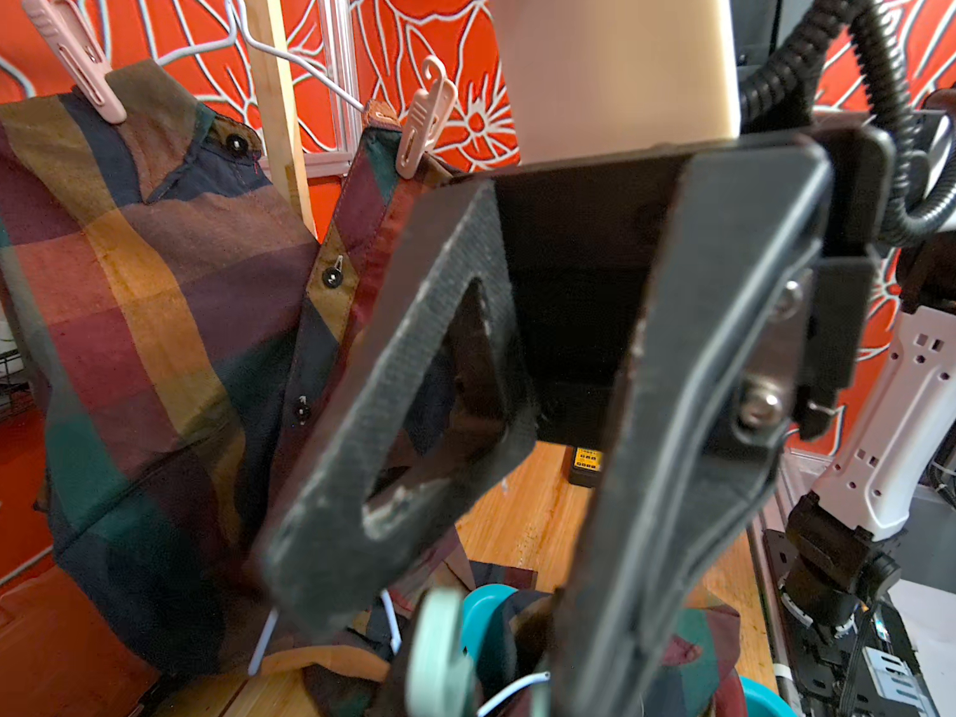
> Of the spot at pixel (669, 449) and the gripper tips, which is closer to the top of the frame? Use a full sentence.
The spot at pixel (669, 449) is nearer the top of the frame than the gripper tips.
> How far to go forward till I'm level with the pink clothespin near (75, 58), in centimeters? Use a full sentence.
The fingertips would draw even with the pink clothespin near (75, 58) after a forward move of 22.8 cm.
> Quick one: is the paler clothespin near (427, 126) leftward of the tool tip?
Yes
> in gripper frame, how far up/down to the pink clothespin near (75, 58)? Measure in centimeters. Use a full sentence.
For the arm to point straight at the pink clothespin near (75, 58), its up/down shift in the gripper's frame is 12.6 cm up.
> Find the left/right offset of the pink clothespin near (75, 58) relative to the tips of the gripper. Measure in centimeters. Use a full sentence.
Relative to the jaws, the side-to-side position of the pink clothespin near (75, 58) is 24.2 cm left.
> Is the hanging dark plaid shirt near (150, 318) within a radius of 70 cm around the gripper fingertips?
Yes
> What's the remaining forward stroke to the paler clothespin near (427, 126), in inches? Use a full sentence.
Looking down the gripper's axis, the fingertips are behind the paler clothespin near (427, 126) by 8.5 in.
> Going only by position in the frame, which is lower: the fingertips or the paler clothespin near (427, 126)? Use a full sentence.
The fingertips are lower in the frame.
